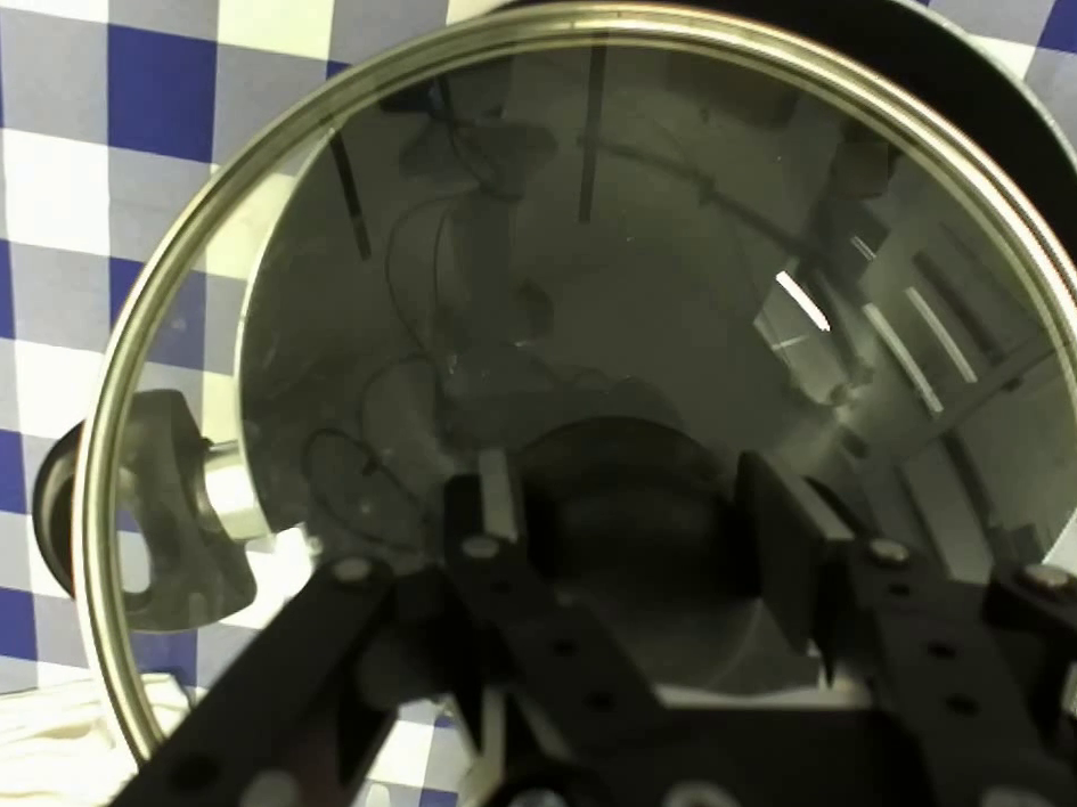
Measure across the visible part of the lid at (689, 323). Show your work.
Real span ~ 24.1 cm
Edge pixels: (89, 419), (1069, 263)
Span in pixels = sqrt((1069 - 89)**2 + (419 - 263)**2) = 992 px
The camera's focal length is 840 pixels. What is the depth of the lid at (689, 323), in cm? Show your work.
Depth = focal length * real span / span in pixels = 840 * 24.1 / 992 = 20.4 cm
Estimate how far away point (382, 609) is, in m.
0.11
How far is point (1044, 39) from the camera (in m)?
0.29
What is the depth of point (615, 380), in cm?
20.6
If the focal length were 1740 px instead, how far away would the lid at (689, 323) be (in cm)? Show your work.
Depth = focal length * real span / span in pixels = 1740 * 24.1 / 992 = 42.3 cm
